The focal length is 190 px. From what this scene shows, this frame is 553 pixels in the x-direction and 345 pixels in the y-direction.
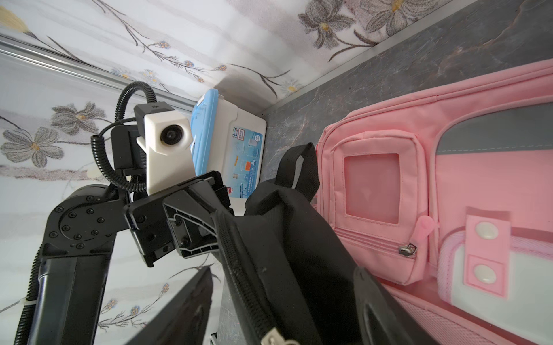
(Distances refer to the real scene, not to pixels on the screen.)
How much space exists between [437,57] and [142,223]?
0.37 m

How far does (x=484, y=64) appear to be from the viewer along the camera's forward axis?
0.20m

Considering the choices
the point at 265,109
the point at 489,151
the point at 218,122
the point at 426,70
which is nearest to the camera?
the point at 489,151

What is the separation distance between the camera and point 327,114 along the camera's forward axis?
397 millimetres

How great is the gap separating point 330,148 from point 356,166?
45mm

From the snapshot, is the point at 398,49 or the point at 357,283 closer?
the point at 357,283

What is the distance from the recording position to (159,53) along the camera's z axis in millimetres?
466

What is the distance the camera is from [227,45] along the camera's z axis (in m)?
0.42

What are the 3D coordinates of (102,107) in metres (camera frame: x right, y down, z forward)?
(-0.528, -0.170, 0.579)

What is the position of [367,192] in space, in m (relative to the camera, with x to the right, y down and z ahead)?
(0.111, 0.028, 0.244)

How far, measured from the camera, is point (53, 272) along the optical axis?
0.21 m

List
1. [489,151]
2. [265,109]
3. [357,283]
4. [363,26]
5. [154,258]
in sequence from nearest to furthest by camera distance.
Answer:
[357,283]
[489,151]
[154,258]
[363,26]
[265,109]

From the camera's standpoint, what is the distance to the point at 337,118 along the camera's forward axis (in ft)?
1.22

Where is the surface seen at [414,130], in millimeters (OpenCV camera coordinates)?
(142, -37, 204)

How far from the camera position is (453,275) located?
0.17 m

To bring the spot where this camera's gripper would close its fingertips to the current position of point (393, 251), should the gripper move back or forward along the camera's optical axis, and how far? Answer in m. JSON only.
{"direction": "forward", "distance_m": 0.114}

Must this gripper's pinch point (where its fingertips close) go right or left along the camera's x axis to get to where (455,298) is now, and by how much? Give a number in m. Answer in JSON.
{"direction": "right", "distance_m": 0.149}

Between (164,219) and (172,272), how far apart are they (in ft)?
1.97

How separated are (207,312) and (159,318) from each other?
32mm

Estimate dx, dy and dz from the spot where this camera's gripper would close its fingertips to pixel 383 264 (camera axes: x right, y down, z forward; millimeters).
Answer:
(114, 48, 119)

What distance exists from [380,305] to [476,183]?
6.23 inches

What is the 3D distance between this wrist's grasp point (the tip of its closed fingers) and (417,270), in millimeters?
171

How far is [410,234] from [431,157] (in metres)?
0.07

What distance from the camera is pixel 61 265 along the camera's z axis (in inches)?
8.28

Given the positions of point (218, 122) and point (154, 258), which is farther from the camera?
point (218, 122)

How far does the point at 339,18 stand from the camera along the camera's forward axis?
0.32 m
